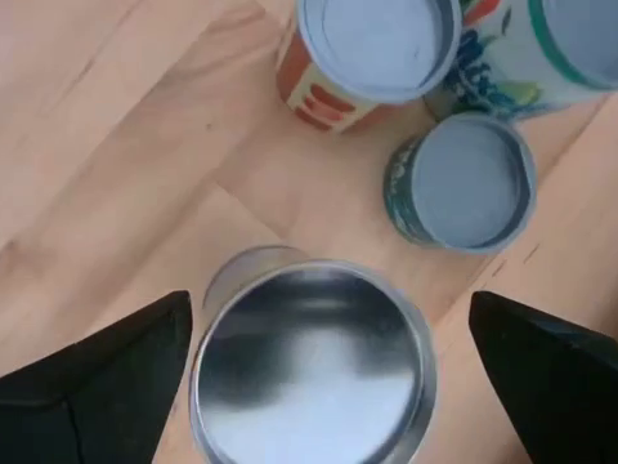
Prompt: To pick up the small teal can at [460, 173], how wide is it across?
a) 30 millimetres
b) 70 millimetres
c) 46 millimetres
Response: b

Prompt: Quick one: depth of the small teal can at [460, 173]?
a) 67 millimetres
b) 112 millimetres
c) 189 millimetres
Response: c

